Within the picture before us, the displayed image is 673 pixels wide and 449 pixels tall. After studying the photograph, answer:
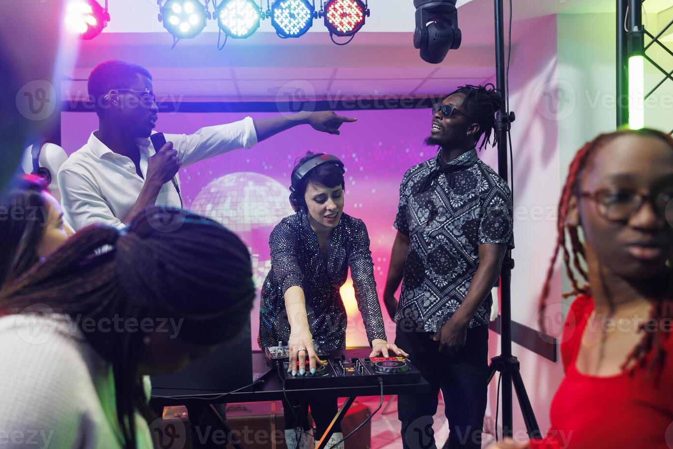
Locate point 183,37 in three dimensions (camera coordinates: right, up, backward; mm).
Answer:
(-874, 1061, -2975)

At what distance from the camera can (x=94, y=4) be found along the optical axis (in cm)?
286

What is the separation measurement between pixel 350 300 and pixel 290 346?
242cm

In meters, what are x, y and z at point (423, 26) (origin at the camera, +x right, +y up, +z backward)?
(0.45, 1.01, -2.68)

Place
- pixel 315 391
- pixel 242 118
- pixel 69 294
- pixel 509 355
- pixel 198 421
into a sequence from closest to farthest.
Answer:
pixel 69 294
pixel 315 391
pixel 198 421
pixel 509 355
pixel 242 118

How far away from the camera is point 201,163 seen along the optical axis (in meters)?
4.36

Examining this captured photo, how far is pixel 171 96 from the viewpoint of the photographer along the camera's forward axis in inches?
167

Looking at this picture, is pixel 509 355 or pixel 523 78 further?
pixel 523 78

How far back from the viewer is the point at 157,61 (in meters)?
3.52

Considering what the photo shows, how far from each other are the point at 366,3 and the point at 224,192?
1938mm

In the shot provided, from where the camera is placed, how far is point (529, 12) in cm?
297

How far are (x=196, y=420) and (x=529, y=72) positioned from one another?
9.09 ft

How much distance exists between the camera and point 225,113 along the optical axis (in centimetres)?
438

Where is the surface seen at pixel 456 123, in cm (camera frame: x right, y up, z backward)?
(54, 45, -236)

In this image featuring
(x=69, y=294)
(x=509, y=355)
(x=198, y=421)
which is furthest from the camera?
(x=509, y=355)

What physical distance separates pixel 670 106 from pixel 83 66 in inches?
145

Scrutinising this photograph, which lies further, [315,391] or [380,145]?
[380,145]

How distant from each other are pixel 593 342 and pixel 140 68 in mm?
2057

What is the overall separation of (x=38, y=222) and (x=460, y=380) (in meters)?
1.71

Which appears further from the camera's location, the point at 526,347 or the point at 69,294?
the point at 526,347

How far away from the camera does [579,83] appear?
2.96m

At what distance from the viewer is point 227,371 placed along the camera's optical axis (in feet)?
5.73

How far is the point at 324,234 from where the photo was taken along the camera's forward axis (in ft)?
8.10
